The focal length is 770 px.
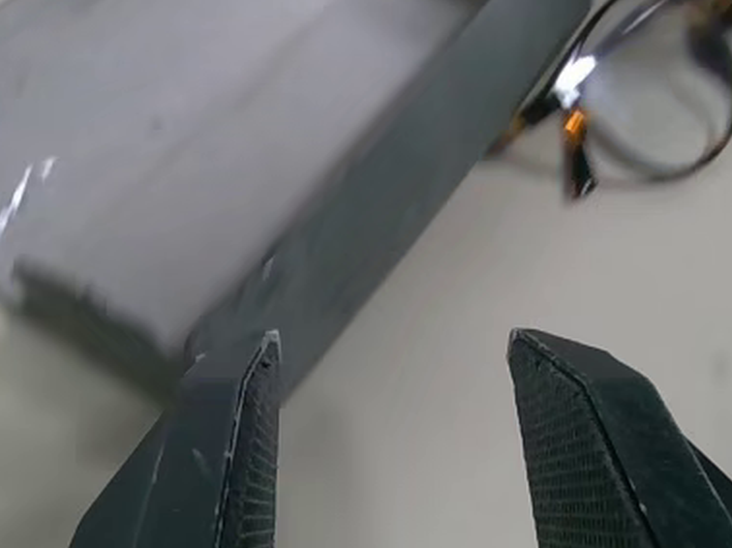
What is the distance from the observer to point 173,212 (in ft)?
0.59

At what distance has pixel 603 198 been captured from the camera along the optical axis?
0.611 feet

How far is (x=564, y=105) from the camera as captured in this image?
201 millimetres

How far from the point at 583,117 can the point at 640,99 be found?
0.060ft

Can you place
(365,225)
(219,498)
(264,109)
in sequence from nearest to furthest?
(219,498), (365,225), (264,109)

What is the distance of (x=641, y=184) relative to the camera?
0.620 ft

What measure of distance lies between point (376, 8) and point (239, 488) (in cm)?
18.7

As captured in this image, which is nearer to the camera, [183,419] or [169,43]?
[183,419]

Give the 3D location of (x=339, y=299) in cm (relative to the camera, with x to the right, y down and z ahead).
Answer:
(-0.5, 0.5, 14.7)

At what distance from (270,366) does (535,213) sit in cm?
10.1

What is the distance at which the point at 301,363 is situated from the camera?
0.467ft

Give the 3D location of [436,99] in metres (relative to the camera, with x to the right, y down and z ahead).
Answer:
(0.015, -0.038, 0.167)

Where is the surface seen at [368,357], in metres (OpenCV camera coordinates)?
(0.001, 0.017, 0.156)

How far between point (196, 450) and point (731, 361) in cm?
12.6

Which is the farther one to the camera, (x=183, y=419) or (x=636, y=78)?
(x=636, y=78)

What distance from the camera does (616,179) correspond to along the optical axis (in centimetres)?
19.0

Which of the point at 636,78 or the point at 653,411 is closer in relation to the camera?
the point at 653,411

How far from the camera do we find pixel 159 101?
20.4cm

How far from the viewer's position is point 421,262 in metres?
0.17

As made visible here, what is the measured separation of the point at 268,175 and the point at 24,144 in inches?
2.58

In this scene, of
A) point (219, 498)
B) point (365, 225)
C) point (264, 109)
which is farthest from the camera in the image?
point (264, 109)

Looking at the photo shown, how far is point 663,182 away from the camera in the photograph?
0.19 meters
